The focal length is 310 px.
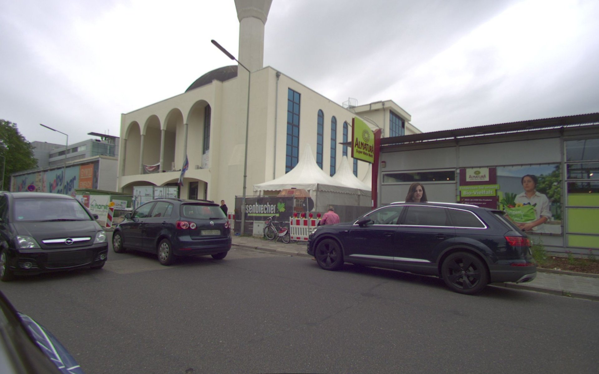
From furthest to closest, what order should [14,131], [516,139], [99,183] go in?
[14,131] > [99,183] > [516,139]

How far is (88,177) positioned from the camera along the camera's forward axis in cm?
4291

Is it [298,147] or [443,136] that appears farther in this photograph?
[298,147]

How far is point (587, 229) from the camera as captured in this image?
11635 mm

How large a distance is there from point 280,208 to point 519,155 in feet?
34.2

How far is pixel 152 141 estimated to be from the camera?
130 ft

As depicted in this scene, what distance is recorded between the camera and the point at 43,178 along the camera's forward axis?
183ft

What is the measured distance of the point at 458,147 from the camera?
1453 centimetres

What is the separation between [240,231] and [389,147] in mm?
11275

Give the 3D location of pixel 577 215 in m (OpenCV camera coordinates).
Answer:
(10.75, 1.10, 11.84)

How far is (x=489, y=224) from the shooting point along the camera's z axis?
5.59 metres

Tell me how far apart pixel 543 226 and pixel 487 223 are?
30.4ft

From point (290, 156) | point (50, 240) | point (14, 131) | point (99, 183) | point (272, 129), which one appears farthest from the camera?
point (14, 131)

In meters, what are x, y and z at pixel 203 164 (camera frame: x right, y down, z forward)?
(-8.79, -2.04, 29.98)

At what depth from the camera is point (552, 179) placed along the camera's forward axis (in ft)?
40.3

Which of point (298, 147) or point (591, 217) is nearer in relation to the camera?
point (591, 217)

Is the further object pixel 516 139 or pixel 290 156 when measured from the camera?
pixel 290 156

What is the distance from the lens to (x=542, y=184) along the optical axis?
12471mm

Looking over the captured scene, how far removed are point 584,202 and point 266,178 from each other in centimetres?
1728

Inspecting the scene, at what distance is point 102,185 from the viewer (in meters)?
40.2

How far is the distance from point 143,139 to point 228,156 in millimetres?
14475

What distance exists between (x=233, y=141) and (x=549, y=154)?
2011 cm

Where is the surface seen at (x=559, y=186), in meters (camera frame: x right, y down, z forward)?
(10.33, 0.01, 12.14)
